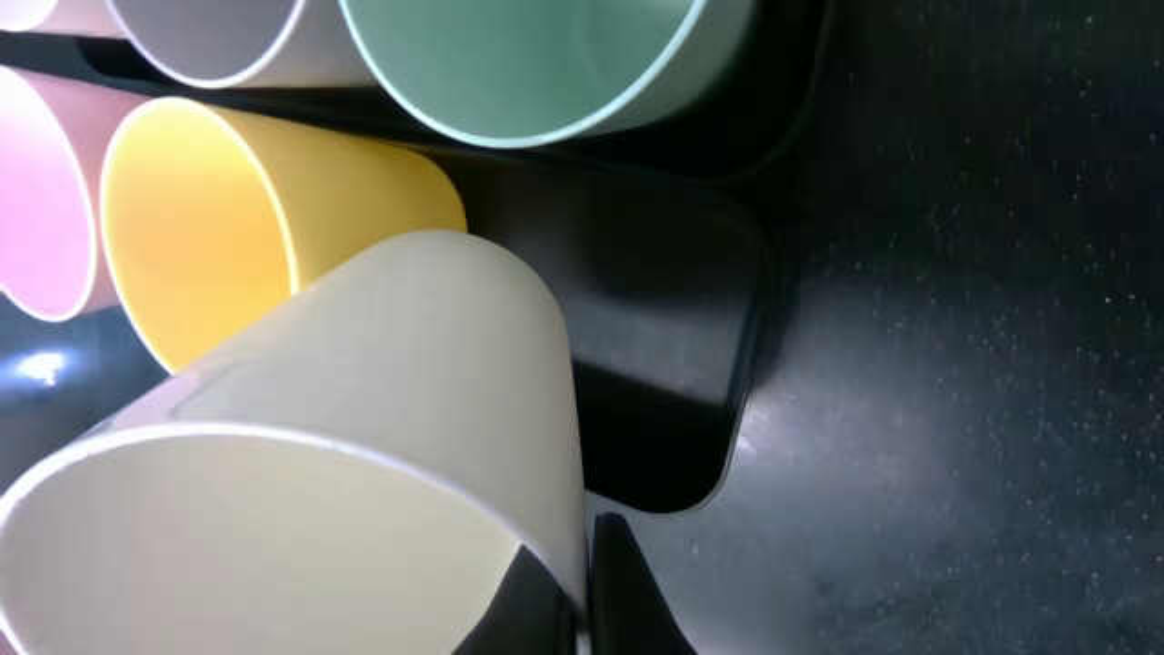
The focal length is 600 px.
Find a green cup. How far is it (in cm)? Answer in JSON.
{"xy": [528, 53], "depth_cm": 16.2}
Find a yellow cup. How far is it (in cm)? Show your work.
Position in the image: (217, 237)
Edge pixels: (110, 262), (363, 138)
Size in the image = √((363 - 110)² + (262 - 138)²) = 282 px
Real size ≈ 7.8 cm
Depth = focal length × real size / size in the image = 600 × 7.8 / 282 = 16.6 cm
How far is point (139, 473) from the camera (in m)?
0.087
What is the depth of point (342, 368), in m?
0.069
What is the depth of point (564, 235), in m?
0.197
